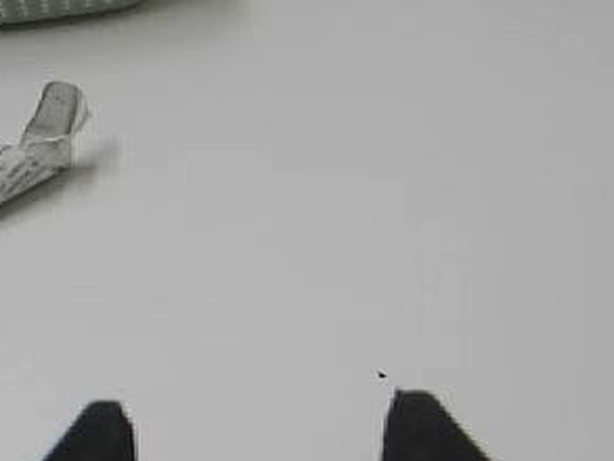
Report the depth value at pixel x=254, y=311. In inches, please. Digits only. 16.0
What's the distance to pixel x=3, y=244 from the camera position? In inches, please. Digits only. 16.7
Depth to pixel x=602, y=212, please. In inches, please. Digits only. 17.6
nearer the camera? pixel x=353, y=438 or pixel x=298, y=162 pixel x=353, y=438
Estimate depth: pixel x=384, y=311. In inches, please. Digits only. 16.1
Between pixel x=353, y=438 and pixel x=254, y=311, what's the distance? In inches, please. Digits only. 2.6
